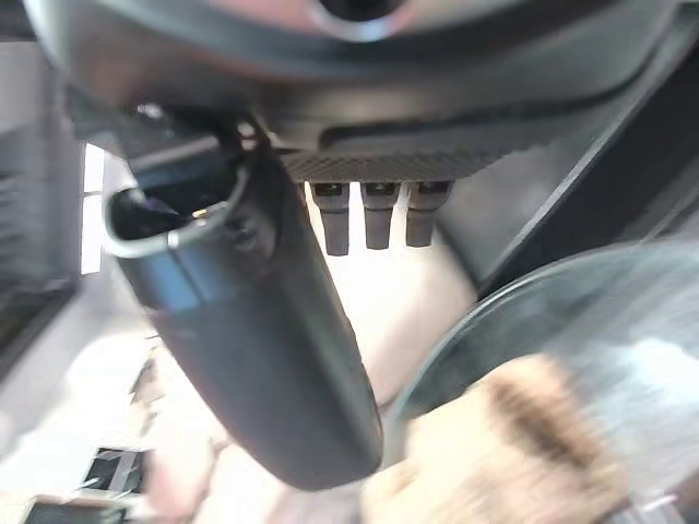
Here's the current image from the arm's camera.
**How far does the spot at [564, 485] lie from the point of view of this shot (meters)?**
approx. 0.142 meters

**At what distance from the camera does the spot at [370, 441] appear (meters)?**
approx. 0.087 meters

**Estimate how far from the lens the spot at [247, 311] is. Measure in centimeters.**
approx. 5.6 centimeters

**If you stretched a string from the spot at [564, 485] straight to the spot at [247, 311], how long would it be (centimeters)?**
approx. 16.5 centimeters

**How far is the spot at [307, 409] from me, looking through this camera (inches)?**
approx. 2.8 inches

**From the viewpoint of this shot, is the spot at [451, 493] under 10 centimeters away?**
no

